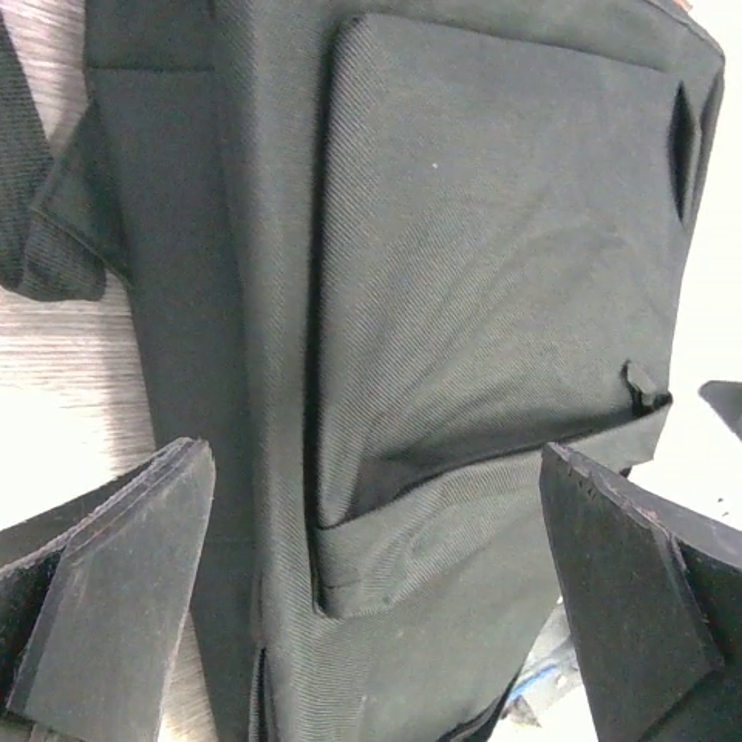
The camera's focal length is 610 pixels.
To line the gripper up with the bag @ column 396, row 238, it needs to move 0.6 centimetres right.
Moving straight along its axis, the tool tip reaches the level of the bag @ column 396, row 238 after 6.7 centimetres.
